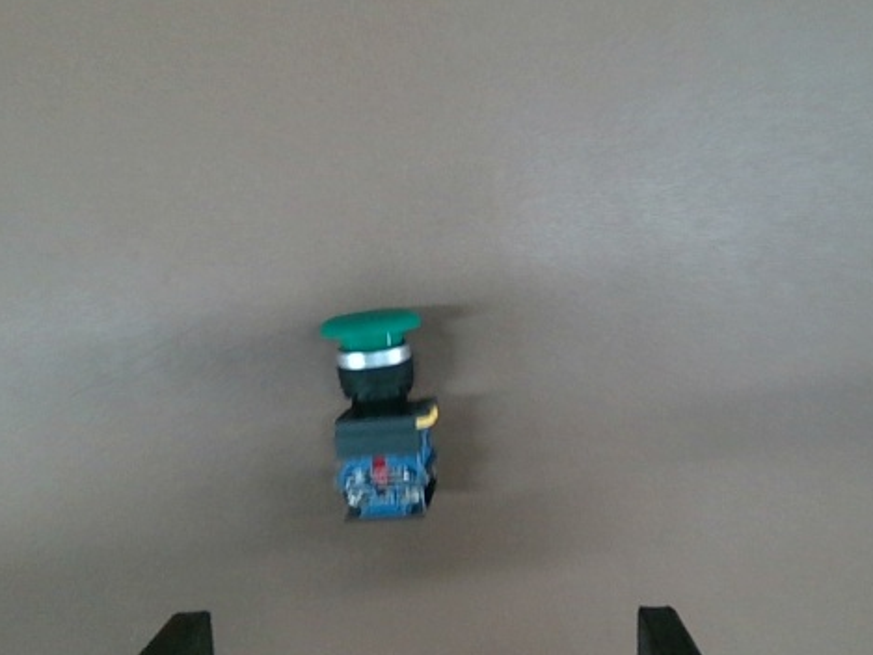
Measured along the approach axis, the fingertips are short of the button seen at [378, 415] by 0.12 m.
